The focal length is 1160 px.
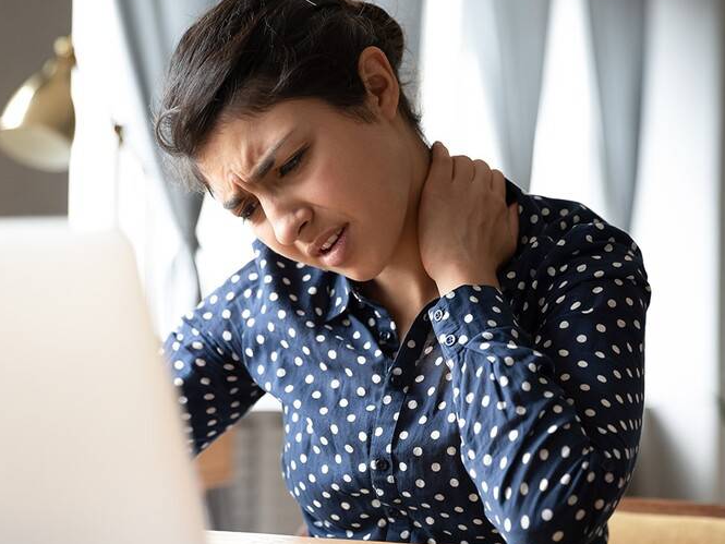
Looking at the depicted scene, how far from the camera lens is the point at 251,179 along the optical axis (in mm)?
1251

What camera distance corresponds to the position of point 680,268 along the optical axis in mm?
5645

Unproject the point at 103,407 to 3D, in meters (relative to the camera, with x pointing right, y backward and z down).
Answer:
(-0.10, -0.45, 0.05)

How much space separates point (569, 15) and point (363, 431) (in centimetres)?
443

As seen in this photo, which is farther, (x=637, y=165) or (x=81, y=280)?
(x=637, y=165)

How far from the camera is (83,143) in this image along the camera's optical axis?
330 cm

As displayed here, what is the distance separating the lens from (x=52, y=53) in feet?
9.14

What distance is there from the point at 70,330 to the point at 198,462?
225 cm

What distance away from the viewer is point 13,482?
1.50ft

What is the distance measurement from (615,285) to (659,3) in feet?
15.8

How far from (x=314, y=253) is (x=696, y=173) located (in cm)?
463

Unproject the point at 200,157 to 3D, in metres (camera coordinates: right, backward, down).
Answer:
(-0.19, -1.31, -0.13)

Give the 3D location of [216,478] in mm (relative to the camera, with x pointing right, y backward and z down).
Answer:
(-373, -2936, 526)

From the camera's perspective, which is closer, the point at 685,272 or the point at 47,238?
the point at 47,238

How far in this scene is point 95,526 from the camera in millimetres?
463

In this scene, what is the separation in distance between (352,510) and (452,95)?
358cm

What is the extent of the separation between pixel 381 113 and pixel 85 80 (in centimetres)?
187

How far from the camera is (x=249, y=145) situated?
124 centimetres

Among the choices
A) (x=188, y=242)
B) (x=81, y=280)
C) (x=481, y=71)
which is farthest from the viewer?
(x=481, y=71)

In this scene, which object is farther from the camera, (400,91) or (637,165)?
(637,165)

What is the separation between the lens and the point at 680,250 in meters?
5.64

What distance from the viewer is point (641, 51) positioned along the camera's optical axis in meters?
5.40

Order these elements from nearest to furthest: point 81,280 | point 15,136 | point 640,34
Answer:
1. point 81,280
2. point 15,136
3. point 640,34
